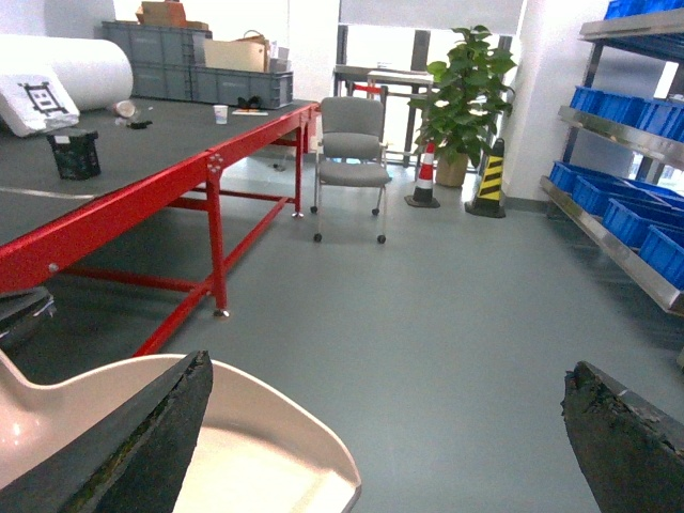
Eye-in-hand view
what is distance of the point at 199,294 to the camera
[a] 6.5 feet
[b] 9.3 feet
[a]
How much distance separates the camera from the tray @ 267,449?
[a] 2.0 feet
[b] 0.9 feet
[c] 0.4 feet
[b]
Is the point at 153,408 more distant from the camera than 0.18 feet?
[a] No
[b] Yes
[b]
Check which of the point at 19,107 and the point at 620,230 is farther from the camera.
[a] the point at 620,230
[b] the point at 19,107
[a]
Pick the nearer of the point at 175,184 and the point at 599,486.
[a] the point at 599,486
[b] the point at 175,184
[a]
Guess how far the point at 651,119 is from the lens.
[a] 3.3 feet
[b] 7.2 feet
[b]
